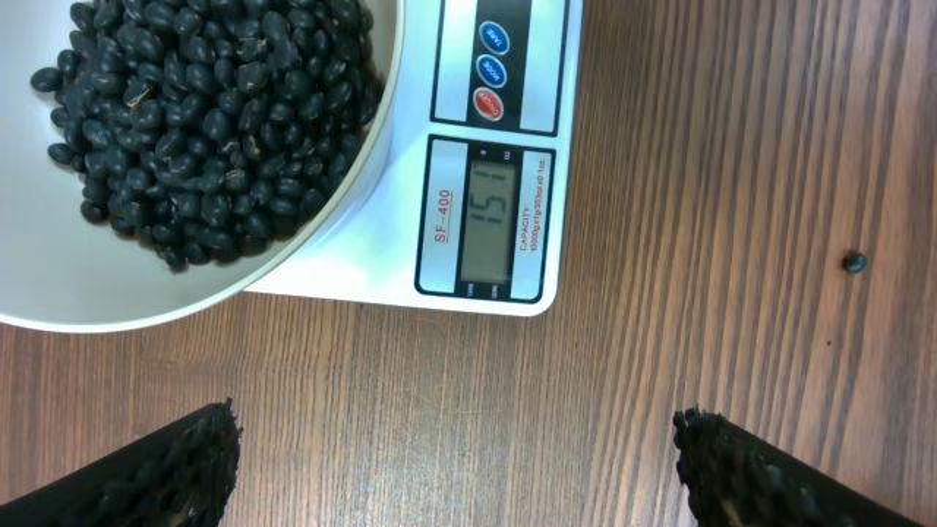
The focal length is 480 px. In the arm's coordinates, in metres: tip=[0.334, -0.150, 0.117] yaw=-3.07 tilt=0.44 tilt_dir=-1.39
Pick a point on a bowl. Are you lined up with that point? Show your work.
Bowl: pixel (85, 284)
Going straight down, the gripper lands at: (482, 334)
Offset right in the picture ≈ -0.124 m
Offset up in the picture ≈ 0.026 m
Picture right, in the arm's axes = (cos(yaw), sin(yaw)) = (cos(-3.07), sin(-3.07)) = (-0.997, -0.072)
Picture up, in the arm's axes = (-sin(yaw), cos(yaw)) = (0.072, -0.997)
Move = offset right × picture right + offset up × picture up = -0.124 × (-0.997, -0.072) + 0.026 × (0.072, -0.997) = (0.126, -0.017) m
Goal = tip + move = (0.334, -0.150) + (0.126, -0.017) = (0.460, -0.167) m
Distance to move = √(0.126² + (-0.017)²) = 0.127 m
Lined up (within 0.02 m)? 0.127 ≥ 0.02, so no
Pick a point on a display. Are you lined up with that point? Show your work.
Display: pixel (486, 240)
Going straight down, the gripper lands at: (482, 334)
Offset right in the picture ≈ 0.002 m
Offset up in the picture ≈ 0.043 m
Picture right, in the arm's axes = (cos(yaw), sin(yaw)) = (cos(-3.07), sin(-3.07)) = (-0.997, -0.072)
Picture up, in the arm's axes = (-sin(yaw), cos(yaw)) = (0.072, -0.997)
Move = offset right × picture right + offset up × picture up = 0.002 × (-0.997, -0.072) + 0.043 × (0.072, -0.997) = (0.001, -0.043) m
Goal = tip + move = (0.334, -0.150) + (0.001, -0.043) = (0.335, -0.193) m
Distance to move = √(0.001² + (-0.043)²) = 0.043 m
Lined up (within 0.02 m)? 0.043 ≥ 0.02, so no
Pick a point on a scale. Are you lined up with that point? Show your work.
Scale: pixel (447, 246)
Going straight down, the gripper lands at: (482, 334)
Offset right in the picture ≈ -0.015 m
Offset up in the picture ≈ 0.040 m
Picture right, in the arm's axes = (cos(yaw), sin(yaw)) = (cos(-3.07), sin(-3.07)) = (-0.997, -0.072)
Picture up, in the arm's axes = (-sin(yaw), cos(yaw)) = (0.072, -0.997)
Move = offset right × picture right + offset up × picture up = -0.015 × (-0.997, -0.072) + 0.040 × (0.072, -0.997) = (0.018, -0.039) m
Goal = tip + move = (0.334, -0.150) + (0.018, -0.039) = (0.352, -0.189) m
Distance to move = √(0.018² + (-0.039)²) = 0.043 m
Lined up (within 0.02 m)? 0.043 ≥ 0.02, so no
